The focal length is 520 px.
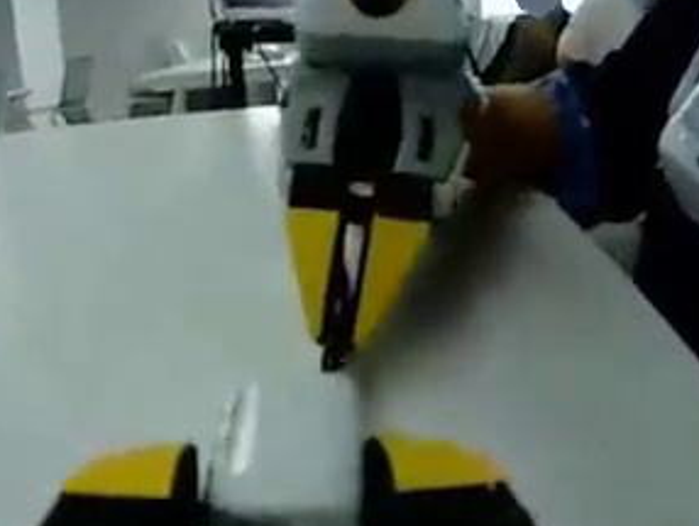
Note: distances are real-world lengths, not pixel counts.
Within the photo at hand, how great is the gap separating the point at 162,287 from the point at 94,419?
0.340ft

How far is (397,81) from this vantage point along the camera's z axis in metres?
0.224

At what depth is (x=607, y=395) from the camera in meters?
0.166

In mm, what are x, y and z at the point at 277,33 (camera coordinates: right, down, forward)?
(-133, -447, 927)

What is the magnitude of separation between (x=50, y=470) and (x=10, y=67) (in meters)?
4.515

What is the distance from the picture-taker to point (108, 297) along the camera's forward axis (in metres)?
0.247

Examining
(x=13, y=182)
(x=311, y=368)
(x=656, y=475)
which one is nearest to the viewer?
(x=656, y=475)

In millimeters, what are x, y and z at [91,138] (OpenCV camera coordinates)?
(-389, -185, 696)

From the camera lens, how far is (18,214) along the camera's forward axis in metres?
0.379

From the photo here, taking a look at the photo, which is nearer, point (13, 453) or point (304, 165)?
point (13, 453)

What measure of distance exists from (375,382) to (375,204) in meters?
0.065

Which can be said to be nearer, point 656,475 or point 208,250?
point 656,475

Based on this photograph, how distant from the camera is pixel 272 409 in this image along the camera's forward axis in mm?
115

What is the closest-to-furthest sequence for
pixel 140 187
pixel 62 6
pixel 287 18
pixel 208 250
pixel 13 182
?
pixel 208 250
pixel 140 187
pixel 13 182
pixel 287 18
pixel 62 6

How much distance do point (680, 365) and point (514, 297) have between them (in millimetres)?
87

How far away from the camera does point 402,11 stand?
7.64 inches

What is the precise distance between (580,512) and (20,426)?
0.186 m

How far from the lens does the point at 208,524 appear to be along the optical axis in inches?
3.80

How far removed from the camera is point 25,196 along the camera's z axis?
43.1 centimetres

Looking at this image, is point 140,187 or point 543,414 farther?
point 140,187

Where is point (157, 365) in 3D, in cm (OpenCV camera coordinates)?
(-7.6, 4.3, 19.5)

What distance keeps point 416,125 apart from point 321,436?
0.144 m

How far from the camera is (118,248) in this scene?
1.000 feet
